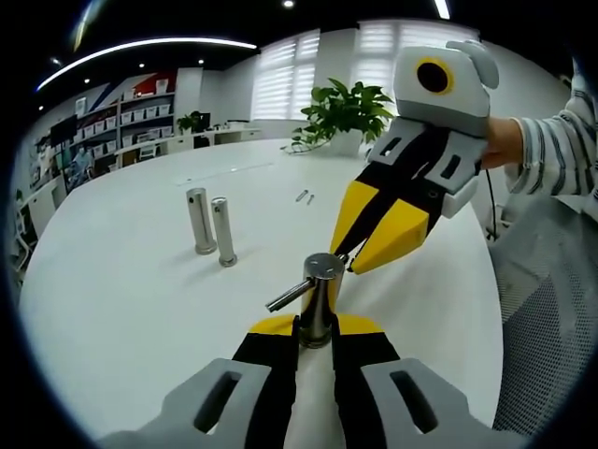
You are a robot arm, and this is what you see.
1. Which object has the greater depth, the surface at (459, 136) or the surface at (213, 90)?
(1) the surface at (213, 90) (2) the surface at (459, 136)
(1)
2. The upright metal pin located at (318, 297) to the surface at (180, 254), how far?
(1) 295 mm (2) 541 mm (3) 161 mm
(3)
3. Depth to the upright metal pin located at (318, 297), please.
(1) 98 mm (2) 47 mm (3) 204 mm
(1)
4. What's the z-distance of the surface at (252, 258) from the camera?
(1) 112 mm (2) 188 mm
(2)
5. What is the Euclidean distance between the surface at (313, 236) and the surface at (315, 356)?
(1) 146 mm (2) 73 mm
(1)
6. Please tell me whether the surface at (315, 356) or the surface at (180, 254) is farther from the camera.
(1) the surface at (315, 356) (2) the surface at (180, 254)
(2)
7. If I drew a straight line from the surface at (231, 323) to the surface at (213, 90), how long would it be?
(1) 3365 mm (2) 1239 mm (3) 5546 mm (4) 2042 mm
(3)
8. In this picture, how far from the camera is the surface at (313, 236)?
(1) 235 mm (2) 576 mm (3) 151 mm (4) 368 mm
(1)
